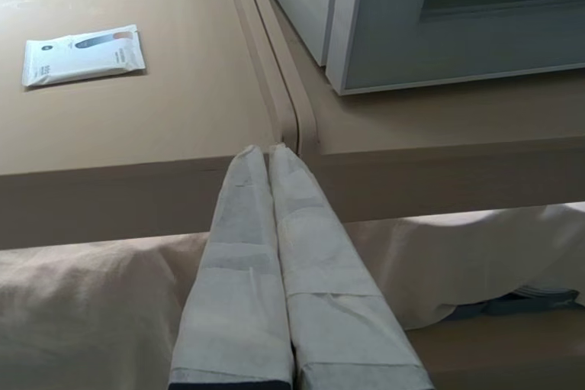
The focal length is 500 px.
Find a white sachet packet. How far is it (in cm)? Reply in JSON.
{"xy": [96, 53], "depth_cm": 53.2}
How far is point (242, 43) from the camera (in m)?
0.559
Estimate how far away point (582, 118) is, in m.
0.455
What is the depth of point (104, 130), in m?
0.447
